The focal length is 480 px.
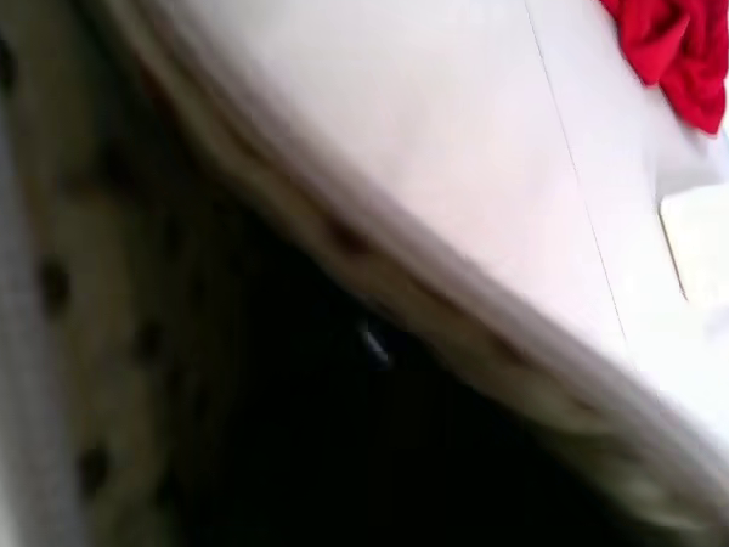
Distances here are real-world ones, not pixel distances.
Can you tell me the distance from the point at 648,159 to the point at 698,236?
0.264 ft

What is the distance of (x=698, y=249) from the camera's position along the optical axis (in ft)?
1.322

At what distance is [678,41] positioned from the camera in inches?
17.09

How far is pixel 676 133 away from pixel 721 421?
29.7cm

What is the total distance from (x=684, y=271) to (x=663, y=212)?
0.055 metres

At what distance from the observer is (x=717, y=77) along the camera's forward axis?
18.63 inches

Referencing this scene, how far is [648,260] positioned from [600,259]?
3.15 inches

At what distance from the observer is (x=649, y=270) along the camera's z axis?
380 mm

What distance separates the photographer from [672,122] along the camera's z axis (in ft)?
1.613

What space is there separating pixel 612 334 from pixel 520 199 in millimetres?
107

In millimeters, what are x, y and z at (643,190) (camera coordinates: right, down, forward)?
(238, -71, 406)

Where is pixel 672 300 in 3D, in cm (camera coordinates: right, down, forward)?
(25.5, 2.3, 39.4)

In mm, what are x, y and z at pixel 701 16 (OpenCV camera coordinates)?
(313, -238, 441)

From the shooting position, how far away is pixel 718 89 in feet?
1.575

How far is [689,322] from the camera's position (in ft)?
1.331

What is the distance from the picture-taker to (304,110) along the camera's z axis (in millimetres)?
197

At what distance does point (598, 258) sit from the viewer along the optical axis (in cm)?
33.0
